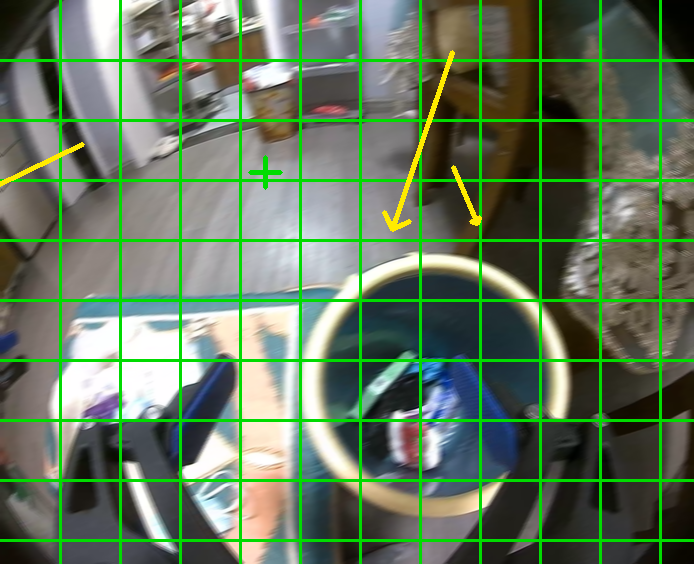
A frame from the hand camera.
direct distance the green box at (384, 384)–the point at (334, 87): 136.8 cm
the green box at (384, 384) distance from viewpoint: 34.2 cm
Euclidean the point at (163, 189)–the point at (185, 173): 13.6 cm
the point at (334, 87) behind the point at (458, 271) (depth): 82.4 cm
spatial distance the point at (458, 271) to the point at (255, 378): 24.1 cm
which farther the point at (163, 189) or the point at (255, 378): the point at (163, 189)
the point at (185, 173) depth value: 107.2 cm
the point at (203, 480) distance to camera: 18.3 cm
